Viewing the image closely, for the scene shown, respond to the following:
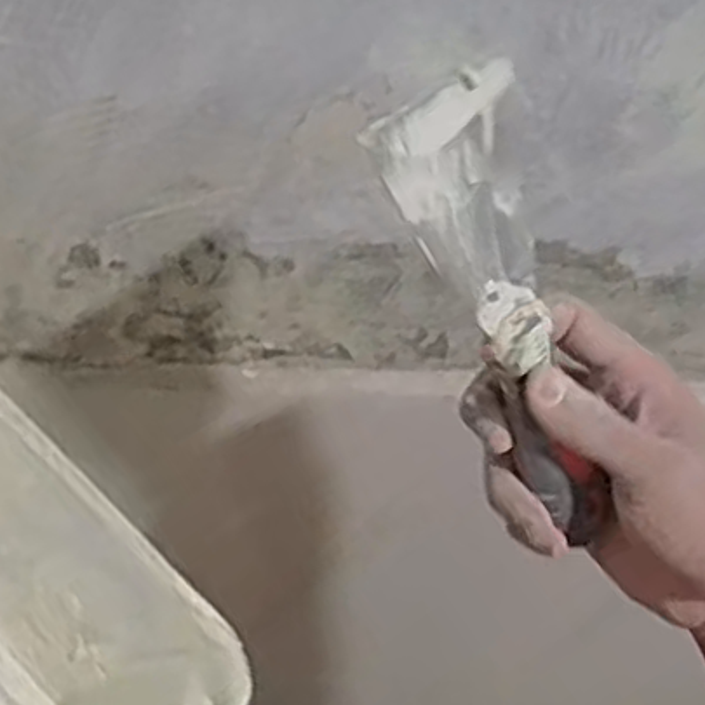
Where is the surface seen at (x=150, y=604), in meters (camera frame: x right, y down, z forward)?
(-0.073, 0.092, 0.395)

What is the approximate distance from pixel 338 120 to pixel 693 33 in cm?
17.0

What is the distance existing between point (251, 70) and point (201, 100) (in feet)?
0.095

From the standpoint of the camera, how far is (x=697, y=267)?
560mm

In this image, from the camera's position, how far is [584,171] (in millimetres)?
520

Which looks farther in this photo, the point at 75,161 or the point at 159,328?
the point at 159,328

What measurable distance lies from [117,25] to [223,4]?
0.160 ft

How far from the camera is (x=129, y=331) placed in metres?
0.605

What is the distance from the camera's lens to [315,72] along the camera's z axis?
0.481 m

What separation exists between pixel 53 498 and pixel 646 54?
32.0 cm

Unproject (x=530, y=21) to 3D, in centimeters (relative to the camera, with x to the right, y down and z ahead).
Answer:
(8.0, -15.0, 45.9)

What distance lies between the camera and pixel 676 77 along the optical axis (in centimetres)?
47.4

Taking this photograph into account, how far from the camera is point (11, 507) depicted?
15.71 inches

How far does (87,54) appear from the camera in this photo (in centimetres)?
47.4

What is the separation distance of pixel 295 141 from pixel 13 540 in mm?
223

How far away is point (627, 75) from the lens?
476 mm

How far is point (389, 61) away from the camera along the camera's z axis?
47.7 cm

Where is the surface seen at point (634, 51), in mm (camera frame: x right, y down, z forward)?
(131, -140, 466)

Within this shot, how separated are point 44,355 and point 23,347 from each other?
1.3 centimetres

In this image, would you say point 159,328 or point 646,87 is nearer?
point 646,87
